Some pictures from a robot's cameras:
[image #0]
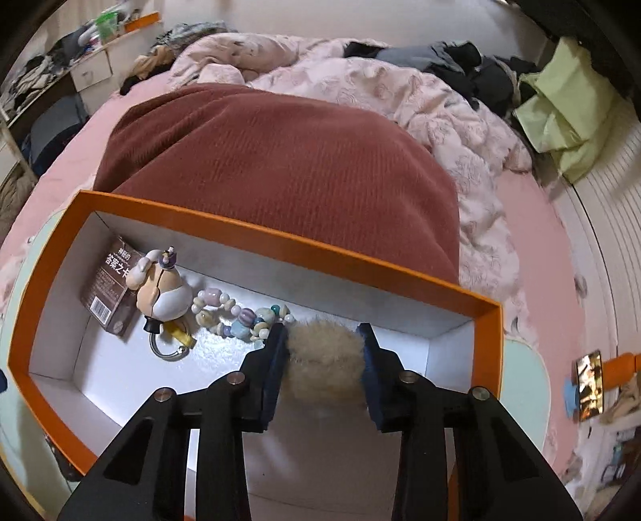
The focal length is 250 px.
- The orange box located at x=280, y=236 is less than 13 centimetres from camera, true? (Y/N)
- Y
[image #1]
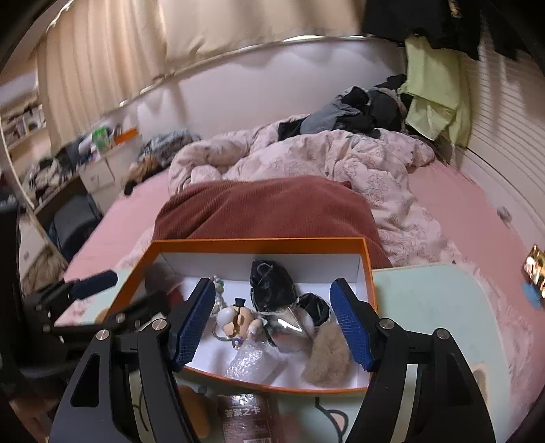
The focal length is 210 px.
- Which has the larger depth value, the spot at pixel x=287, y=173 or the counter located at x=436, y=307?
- the spot at pixel x=287, y=173
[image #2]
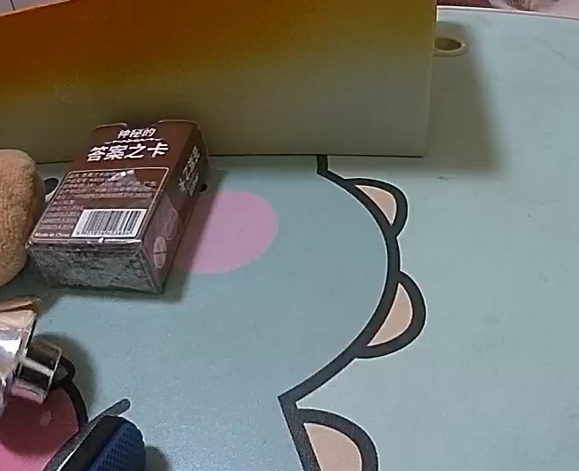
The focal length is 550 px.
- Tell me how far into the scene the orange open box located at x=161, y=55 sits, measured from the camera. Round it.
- 16 centimetres
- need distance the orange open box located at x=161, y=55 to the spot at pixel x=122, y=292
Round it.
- 7 centimetres
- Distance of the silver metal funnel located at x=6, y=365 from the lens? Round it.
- 11 centimetres
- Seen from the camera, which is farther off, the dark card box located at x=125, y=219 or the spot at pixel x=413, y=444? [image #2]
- the dark card box located at x=125, y=219
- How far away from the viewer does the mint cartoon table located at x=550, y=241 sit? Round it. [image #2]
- 15 centimetres
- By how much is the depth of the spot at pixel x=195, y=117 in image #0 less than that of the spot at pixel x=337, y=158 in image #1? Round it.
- 31 centimetres
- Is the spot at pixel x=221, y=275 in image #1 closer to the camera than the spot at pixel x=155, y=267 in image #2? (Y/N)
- N
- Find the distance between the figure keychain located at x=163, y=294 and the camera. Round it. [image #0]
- 11 centimetres
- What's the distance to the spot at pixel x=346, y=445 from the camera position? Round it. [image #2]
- 11 centimetres
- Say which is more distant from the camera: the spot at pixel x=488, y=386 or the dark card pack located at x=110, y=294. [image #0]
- the dark card pack located at x=110, y=294
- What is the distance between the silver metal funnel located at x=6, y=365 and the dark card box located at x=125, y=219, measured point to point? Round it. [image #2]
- 5 centimetres
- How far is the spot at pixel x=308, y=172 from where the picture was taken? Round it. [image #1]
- 48 centimetres
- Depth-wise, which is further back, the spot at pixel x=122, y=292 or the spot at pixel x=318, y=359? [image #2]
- the spot at pixel x=122, y=292
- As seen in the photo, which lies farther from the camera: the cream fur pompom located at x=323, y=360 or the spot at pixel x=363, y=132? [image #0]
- the spot at pixel x=363, y=132
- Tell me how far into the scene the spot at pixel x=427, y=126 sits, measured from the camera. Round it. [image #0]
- 26 centimetres
